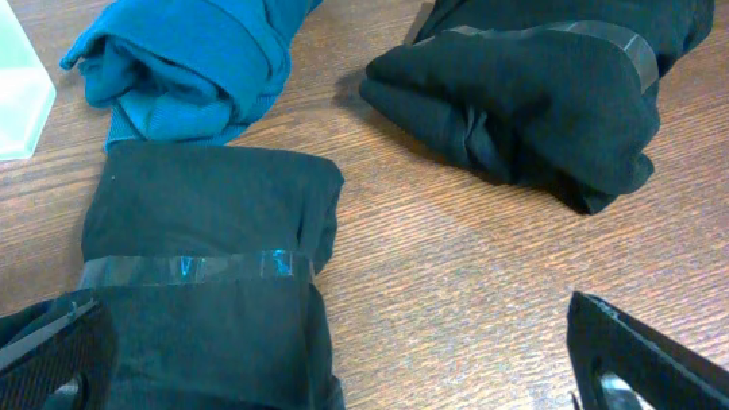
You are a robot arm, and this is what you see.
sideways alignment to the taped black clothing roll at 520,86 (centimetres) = 9 right
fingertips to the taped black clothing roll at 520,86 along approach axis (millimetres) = 135
